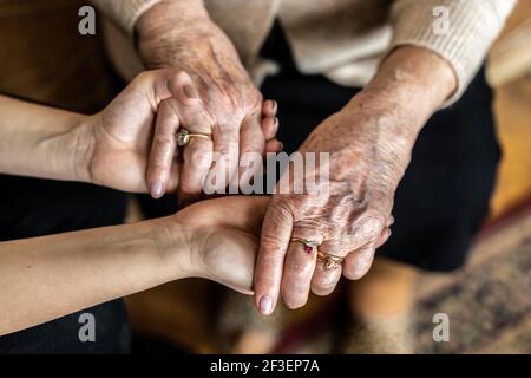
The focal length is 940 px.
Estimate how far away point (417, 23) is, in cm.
65.9
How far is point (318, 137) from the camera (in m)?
0.627
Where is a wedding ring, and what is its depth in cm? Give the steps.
Pixel: (188, 136)
Edges: (177, 138), (209, 135)
Size in the image = sqrt((209 - 177)**2 + (138 - 135)**2) = 32 px
Real size ~ 2.1 cm
Depth = focal length * real size / size in the image = 940 * 2.1 / 32 = 61.7 cm
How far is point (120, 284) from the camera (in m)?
0.582
